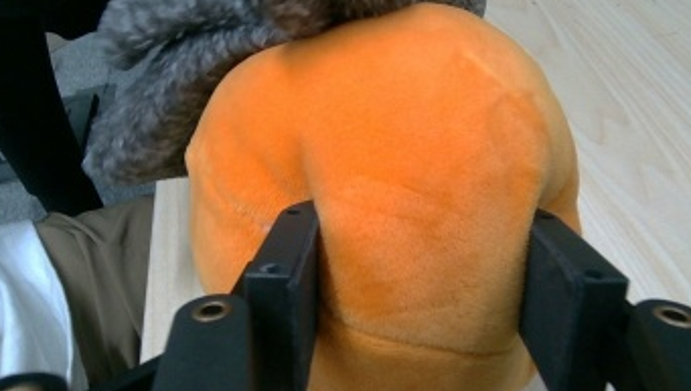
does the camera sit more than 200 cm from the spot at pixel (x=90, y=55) no
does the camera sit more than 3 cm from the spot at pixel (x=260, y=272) yes
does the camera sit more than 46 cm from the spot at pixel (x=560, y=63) no
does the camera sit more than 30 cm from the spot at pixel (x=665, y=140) no
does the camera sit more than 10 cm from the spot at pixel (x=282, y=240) no
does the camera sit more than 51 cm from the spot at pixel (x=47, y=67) no
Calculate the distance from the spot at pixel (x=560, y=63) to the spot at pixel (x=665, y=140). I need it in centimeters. 7.9 cm
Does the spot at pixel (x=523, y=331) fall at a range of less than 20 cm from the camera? yes
